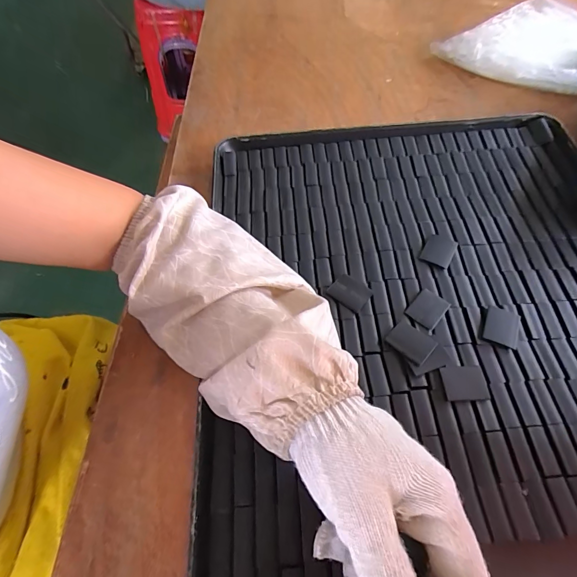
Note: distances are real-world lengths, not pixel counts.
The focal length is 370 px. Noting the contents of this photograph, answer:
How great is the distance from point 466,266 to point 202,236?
0.234 meters

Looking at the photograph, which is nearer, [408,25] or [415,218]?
[415,218]

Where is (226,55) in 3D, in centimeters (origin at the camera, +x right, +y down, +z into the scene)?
(-9.5, -35.6, 56.0)

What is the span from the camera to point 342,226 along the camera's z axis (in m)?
0.360

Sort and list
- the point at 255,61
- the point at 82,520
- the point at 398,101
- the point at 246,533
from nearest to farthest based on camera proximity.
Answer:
the point at 246,533 < the point at 82,520 < the point at 398,101 < the point at 255,61

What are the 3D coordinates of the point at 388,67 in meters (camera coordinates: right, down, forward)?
(0.147, -0.327, 0.540)

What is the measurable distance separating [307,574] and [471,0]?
774 mm

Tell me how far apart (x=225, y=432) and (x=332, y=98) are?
471 millimetres

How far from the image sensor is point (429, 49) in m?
0.531

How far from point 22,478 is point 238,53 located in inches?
23.80

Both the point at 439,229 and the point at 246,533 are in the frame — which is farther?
the point at 439,229

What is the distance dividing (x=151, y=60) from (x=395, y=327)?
5.536 feet

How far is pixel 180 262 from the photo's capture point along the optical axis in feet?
0.878

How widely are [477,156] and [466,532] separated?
0.371m

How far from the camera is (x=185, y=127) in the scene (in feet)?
1.596

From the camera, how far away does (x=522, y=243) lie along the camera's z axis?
0.342m

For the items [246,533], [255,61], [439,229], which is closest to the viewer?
[246,533]

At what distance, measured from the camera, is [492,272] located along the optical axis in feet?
1.075

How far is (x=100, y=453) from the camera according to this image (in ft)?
0.960

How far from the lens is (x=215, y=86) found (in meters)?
0.533

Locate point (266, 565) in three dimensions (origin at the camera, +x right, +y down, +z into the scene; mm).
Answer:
(-14, 176, 232)

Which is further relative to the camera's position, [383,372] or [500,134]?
[500,134]

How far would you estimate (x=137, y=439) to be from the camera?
0.934ft
